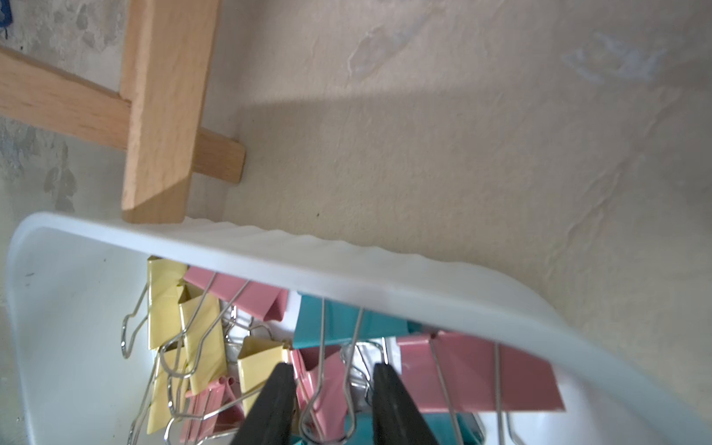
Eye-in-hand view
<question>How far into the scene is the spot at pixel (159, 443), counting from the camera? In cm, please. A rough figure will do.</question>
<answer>Around 17 centimeters.</answer>
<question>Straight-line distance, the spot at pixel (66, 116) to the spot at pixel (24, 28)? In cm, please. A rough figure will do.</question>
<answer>Around 21 centimeters.</answer>
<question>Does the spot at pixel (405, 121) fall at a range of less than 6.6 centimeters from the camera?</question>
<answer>No.</answer>
